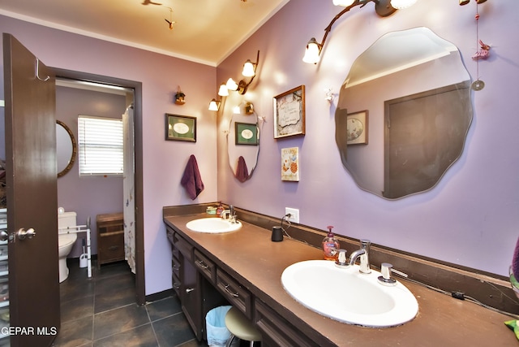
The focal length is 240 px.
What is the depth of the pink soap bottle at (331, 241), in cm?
117.1
